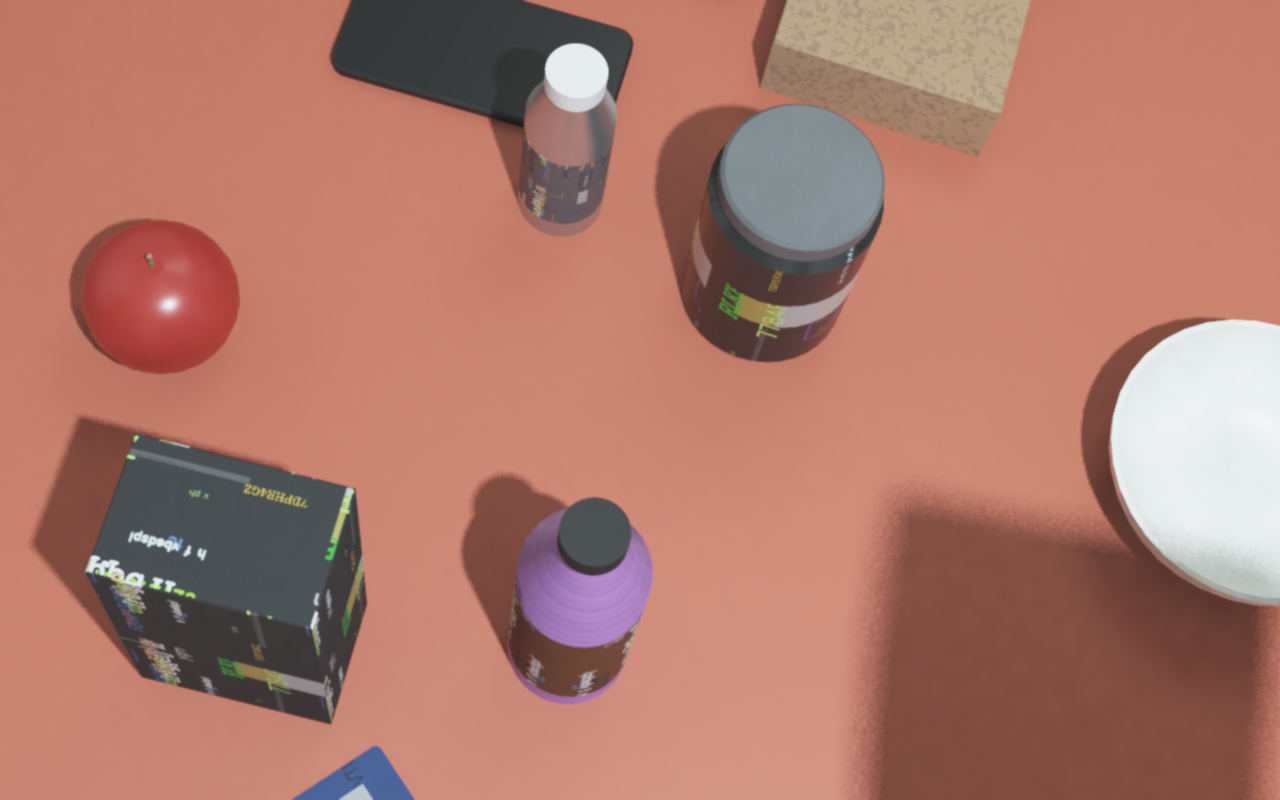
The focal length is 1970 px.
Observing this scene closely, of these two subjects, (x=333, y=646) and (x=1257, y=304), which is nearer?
(x=333, y=646)

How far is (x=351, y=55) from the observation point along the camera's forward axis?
1074 millimetres

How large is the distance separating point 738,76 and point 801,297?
0.197 meters

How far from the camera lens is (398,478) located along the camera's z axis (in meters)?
0.993

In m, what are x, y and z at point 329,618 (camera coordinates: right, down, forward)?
(-0.131, 0.092, 0.832)

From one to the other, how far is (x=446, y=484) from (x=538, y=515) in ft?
0.161

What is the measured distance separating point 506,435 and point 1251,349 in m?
0.392

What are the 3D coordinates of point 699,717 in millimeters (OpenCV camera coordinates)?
(29, 155, 962)

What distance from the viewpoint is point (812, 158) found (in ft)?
3.070

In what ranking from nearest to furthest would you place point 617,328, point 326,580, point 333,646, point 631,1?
point 326,580
point 333,646
point 617,328
point 631,1

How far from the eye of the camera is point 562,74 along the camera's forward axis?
0.941m

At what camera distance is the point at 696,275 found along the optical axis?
1.001 meters

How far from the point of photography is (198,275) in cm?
95.3

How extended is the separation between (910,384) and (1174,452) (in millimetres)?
143

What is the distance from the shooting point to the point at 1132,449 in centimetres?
102.3

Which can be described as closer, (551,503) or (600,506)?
(600,506)

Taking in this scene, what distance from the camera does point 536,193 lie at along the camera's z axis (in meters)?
1.020
